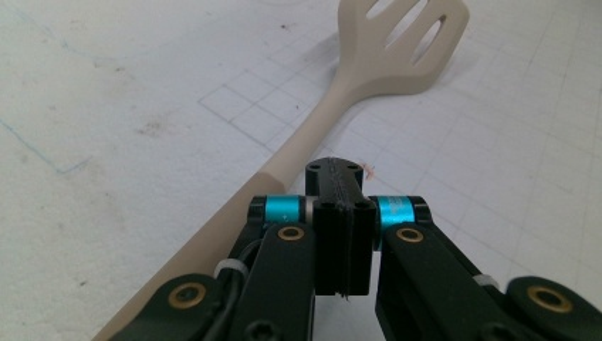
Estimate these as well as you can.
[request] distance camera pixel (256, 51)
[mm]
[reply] 199 millimeters
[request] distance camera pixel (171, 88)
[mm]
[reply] 166 millimeters
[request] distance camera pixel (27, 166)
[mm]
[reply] 124 millimeters
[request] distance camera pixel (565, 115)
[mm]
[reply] 189 millimeters
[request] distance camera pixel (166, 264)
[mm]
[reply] 103 millimeters
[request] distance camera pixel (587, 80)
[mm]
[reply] 220 millimeters
